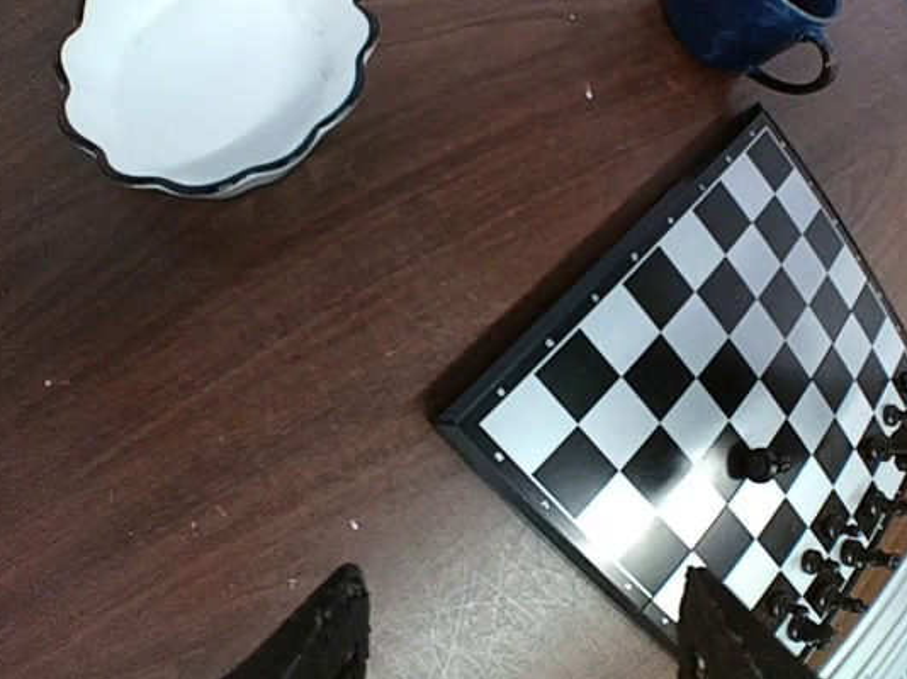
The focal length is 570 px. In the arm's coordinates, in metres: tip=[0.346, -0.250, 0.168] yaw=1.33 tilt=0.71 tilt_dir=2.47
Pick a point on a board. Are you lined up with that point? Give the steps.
Board: pixel (736, 326)
Going straight down, the gripper lands at: (404, 490)
Gap right in the picture ≈ 0.172 m
Gap up in the picture ≈ 0.080 m
Picture right, in the arm's axes = (cos(yaw), sin(yaw)) = (cos(1.33), sin(1.33)) = (0.238, 0.971)
Picture up, in the arm's axes = (-sin(yaw), cos(yaw)) = (-0.971, 0.238)
Move = gap right × picture right + gap up × picture up = 0.172 × (0.238, 0.971) + 0.080 × (-0.971, 0.238) = (-0.037, 0.186) m
Target = tip + move = (0.346, -0.250) + (-0.037, 0.186) = (0.309, -0.064) m
Distance to move = √((-0.037)² + 0.186²) = 0.190 m
Lined up (within 0.02 m)? 0.190 ≥ 0.02, so no
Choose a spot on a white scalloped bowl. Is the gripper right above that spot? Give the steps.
White scalloped bowl: pixel (216, 56)
Going straight down, the gripper lands at: (404, 490)
Gap right in the picture ≈ -0.106 m
Gap up in the picture ≈ 0.193 m
Picture right, in the arm's axes = (cos(yaw), sin(yaw)) = (cos(1.33), sin(1.33)) = (0.238, 0.971)
Picture up, in the arm's axes = (-sin(yaw), cos(yaw)) = (-0.971, 0.238)
Move = gap right × picture right + gap up × picture up = -0.106 × (0.238, 0.971) + 0.193 × (-0.971, 0.238) = (-0.213, -0.057) m
Target = tip + move = (0.346, -0.250) + (-0.213, -0.057) = (0.133, -0.307) m
Distance to move = √((-0.213)² + (-0.057)²) = 0.220 m
Lined up (within 0.02 m)? 0.220 ≥ 0.02, so no
